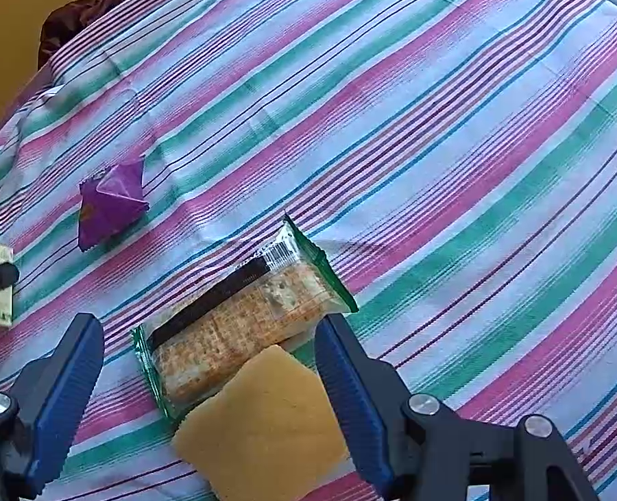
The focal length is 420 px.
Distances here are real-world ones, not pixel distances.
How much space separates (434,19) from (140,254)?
24.7 cm

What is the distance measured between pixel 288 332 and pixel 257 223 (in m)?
0.076

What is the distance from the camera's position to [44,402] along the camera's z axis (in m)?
0.071

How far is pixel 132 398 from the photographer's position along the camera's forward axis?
0.675 feet

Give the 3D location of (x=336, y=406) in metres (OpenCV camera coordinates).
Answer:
(0.009, 0.040, 0.103)

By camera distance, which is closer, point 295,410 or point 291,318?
point 295,410

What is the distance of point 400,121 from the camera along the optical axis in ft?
0.731

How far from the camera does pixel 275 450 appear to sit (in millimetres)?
140

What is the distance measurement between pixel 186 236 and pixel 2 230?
0.218 meters

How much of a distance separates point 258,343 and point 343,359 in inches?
3.12

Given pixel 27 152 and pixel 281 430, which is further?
pixel 27 152

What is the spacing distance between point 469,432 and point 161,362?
0.497ft

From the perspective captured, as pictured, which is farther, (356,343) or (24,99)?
(24,99)

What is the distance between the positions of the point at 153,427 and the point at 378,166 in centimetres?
17.9

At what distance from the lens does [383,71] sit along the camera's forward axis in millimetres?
240

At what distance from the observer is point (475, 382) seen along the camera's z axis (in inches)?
6.21

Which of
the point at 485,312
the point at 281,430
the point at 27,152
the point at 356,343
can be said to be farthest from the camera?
the point at 27,152

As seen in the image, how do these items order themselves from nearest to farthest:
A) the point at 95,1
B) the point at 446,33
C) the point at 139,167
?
the point at 446,33, the point at 139,167, the point at 95,1

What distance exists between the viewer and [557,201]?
0.173 m

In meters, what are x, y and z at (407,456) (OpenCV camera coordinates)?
(0.021, 0.039, 0.073)

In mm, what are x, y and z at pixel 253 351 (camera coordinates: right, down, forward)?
(-22, 43, 174)

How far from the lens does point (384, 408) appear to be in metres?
0.084

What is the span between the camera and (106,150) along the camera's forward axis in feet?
0.997
